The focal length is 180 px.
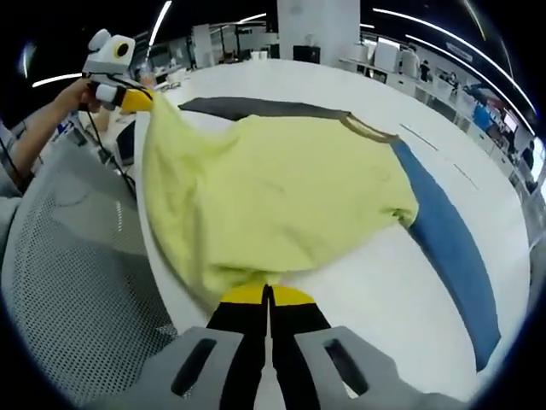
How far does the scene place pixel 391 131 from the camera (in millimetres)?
312

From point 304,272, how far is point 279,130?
0.236m

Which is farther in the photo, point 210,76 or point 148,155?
point 210,76

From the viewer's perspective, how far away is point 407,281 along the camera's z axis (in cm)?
13.2

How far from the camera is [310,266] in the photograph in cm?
15.3

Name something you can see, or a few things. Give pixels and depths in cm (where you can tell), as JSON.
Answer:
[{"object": "white table", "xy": [409, 316]}, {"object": "yellow shirt", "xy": [281, 201], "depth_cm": 19.0}, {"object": "grey mesh chair", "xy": [77, 282]}]

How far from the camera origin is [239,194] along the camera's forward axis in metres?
0.191

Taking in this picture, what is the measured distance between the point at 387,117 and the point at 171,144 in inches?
19.47

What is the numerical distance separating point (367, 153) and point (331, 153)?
0.065 metres

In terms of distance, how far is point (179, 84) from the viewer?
74.7 cm

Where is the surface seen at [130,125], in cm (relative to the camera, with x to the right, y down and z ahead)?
(-86.8, -50.5, 79.7)

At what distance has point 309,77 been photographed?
0.608m

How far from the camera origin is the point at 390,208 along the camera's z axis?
0.558 feet

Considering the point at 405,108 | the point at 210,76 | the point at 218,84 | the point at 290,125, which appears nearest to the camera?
the point at 290,125

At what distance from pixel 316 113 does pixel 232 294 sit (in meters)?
0.373

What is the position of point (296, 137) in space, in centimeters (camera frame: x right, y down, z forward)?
(4.3, -11.2, 27.8)

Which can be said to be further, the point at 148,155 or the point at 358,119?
the point at 358,119

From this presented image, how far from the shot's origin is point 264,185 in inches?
8.12
